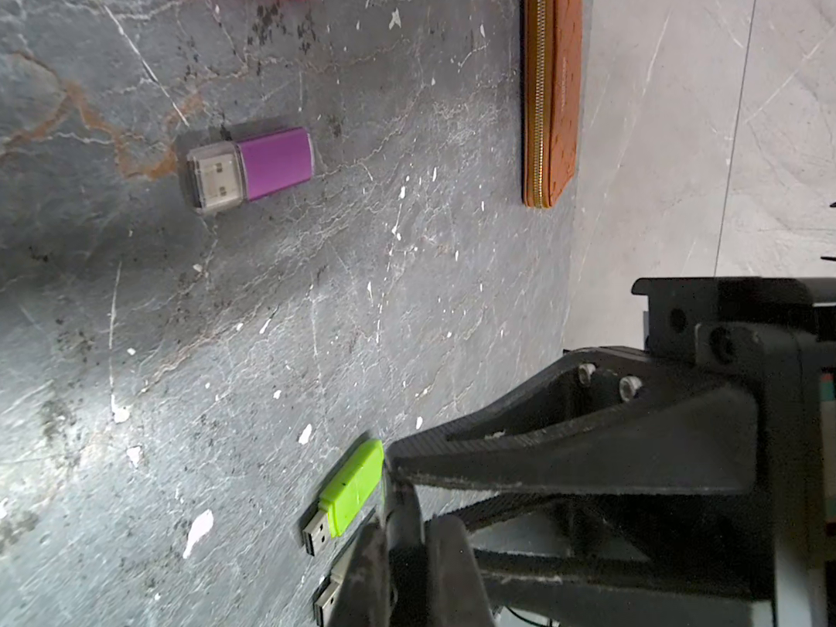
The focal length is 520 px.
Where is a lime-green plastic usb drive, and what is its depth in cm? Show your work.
Location: (348, 488)
Edge pixels: (308, 549), (380, 442)
Size in the image = √((380 - 308)² + (549 - 442)²) = 129 px
Actual size ≈ 5.3 cm
Depth = focal length × actual size / size in the image = 520 × 5.3 / 129 = 21.4 cm
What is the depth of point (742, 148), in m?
0.650
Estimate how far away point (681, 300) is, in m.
0.141
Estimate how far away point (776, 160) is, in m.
0.635
